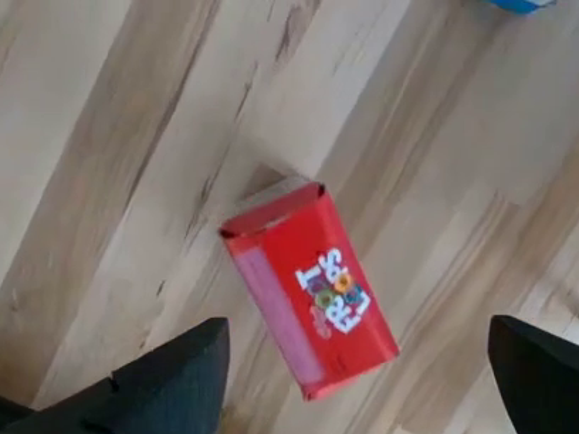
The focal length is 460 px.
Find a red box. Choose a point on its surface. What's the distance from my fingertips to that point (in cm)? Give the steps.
Where the fingertips would meet: at (365, 333), depth ≈ 10.9 cm
Red box: at (285, 238), depth ≈ 15.5 cm
Ahead = object depth - fingertip depth = 15.5 - 10.9 = 4.6 cm
Right of the fingertips ≈ -2.2 cm
Down from the fingertips ≈ -2.4 cm
Total distance = √(ahead² + right² + down²) = √(4.6² + (-2.2)² + (-2.4)²) = 5.6 cm
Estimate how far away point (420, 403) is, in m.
0.318
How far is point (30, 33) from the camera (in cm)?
24.5
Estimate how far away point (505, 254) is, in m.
0.302
